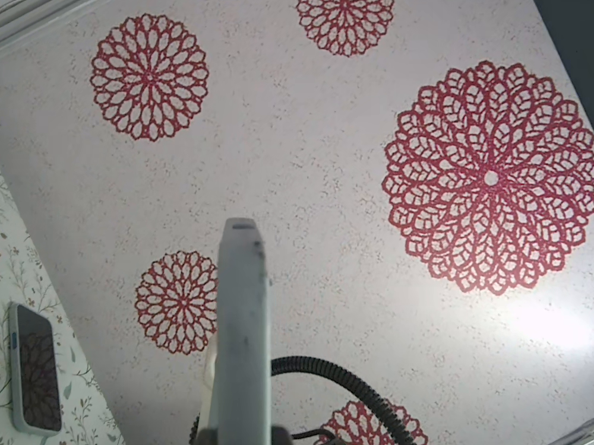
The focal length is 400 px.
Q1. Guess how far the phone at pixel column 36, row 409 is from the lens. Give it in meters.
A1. approx. 0.443 meters

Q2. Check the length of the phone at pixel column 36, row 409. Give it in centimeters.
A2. approx. 14.3 centimeters

